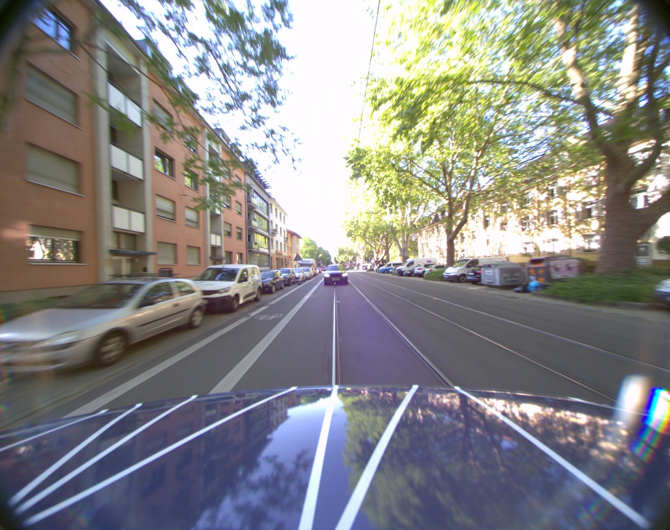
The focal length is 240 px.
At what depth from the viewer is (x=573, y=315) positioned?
290 inches

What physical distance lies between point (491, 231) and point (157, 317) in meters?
39.2

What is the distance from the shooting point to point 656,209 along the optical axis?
838 cm

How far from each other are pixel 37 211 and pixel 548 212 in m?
37.2

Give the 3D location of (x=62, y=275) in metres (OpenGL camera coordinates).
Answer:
(-10.71, -0.31, -9.22)

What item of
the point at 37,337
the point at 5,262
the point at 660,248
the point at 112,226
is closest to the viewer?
the point at 37,337

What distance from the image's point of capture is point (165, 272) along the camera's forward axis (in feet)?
48.5

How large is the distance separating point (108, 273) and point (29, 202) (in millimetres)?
3624

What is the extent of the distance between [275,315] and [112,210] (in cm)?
984

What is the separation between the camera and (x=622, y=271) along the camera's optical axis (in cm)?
878

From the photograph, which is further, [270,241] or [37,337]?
[270,241]

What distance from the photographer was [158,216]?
14552 mm

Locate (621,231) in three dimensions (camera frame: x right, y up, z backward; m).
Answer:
(10.73, 1.36, -8.84)

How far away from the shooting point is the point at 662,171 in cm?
1600

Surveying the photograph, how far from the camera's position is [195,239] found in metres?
18.1

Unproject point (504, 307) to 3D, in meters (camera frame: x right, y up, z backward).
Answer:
(6.34, -1.48, -8.86)

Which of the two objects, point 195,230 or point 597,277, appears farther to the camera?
point 195,230

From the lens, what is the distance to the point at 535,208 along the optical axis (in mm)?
26439

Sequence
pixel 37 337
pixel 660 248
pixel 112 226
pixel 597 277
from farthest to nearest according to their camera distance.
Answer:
pixel 660 248 → pixel 112 226 → pixel 597 277 → pixel 37 337

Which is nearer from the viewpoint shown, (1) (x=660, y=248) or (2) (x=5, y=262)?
(2) (x=5, y=262)

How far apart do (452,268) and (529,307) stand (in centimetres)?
1070

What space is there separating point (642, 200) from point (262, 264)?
38.4m

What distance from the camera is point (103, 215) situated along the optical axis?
34.9 feet
